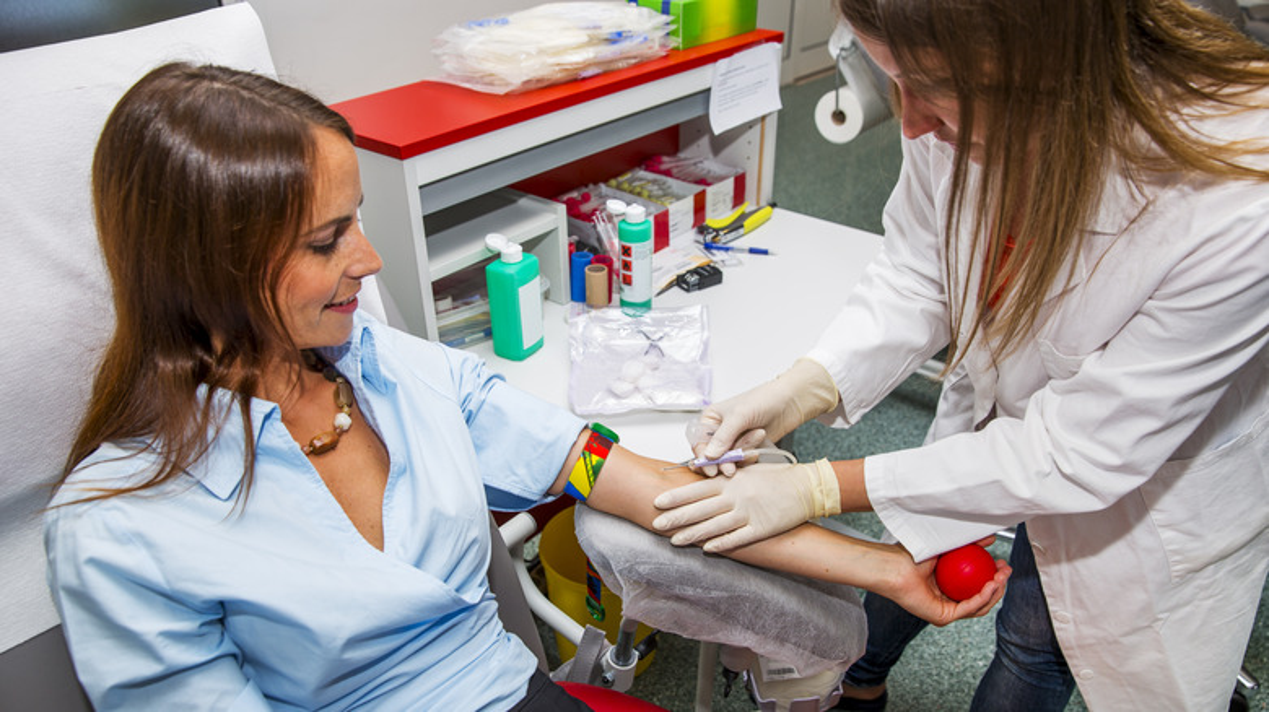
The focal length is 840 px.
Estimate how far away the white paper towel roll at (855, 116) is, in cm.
192.6
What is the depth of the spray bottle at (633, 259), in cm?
156.2
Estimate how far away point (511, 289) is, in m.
1.428
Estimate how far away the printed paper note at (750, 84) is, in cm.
184.6
